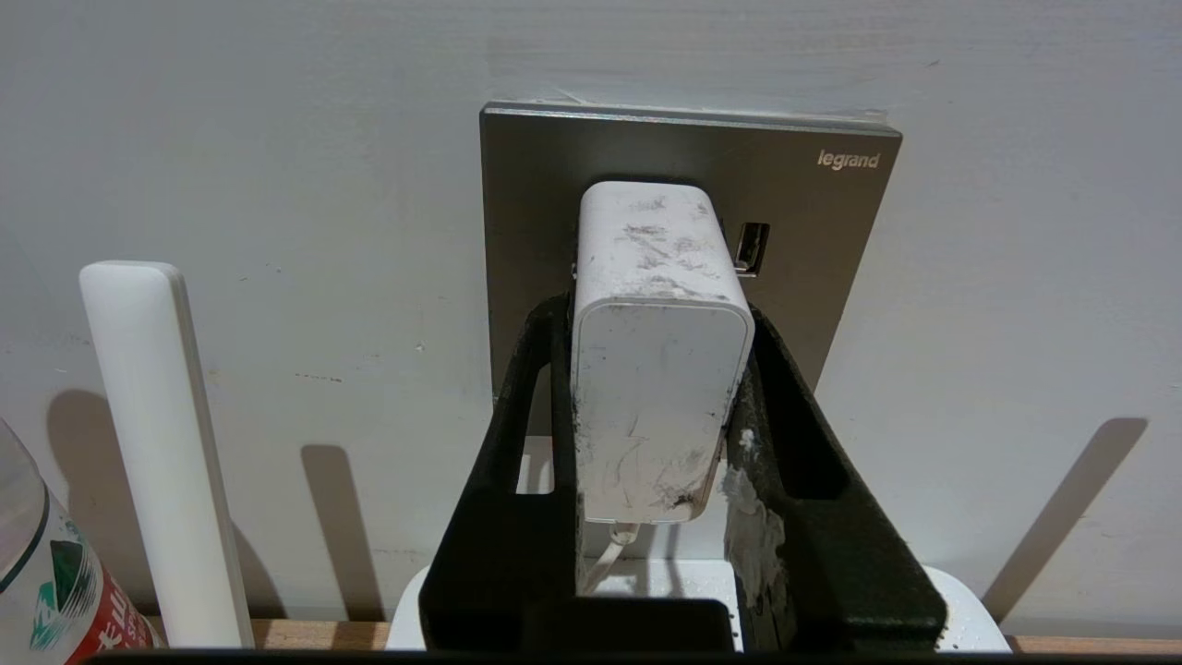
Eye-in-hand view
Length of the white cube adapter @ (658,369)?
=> I'd say 2.8 in.
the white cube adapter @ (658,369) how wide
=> Maybe 1.2 in.
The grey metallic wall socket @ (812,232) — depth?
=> Around 5.6 in.
